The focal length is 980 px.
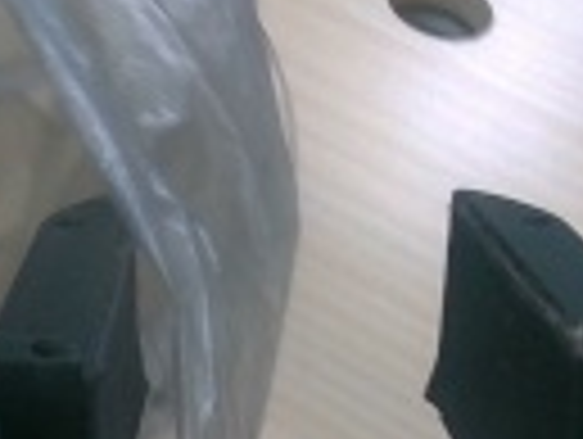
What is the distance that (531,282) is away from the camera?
8.6cm

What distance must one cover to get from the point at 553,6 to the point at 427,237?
172mm

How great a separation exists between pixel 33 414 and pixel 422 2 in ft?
1.417

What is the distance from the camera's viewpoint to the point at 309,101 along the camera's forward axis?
1.327 feet

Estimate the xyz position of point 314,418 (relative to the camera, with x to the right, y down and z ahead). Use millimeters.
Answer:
(6, 62, 309)

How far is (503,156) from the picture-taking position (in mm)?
406

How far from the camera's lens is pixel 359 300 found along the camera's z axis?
343mm

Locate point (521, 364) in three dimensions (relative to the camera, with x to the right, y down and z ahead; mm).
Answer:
(19, 12, 86)

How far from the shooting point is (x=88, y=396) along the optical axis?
0.070 m

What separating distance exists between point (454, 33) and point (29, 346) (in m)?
0.411

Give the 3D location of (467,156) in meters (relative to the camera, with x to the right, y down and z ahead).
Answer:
(0.069, -0.026, 0.402)

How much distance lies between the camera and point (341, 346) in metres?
0.329

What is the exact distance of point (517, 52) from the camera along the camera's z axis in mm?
452

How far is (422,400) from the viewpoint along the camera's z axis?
1.056 feet

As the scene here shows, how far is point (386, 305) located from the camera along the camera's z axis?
0.344 metres
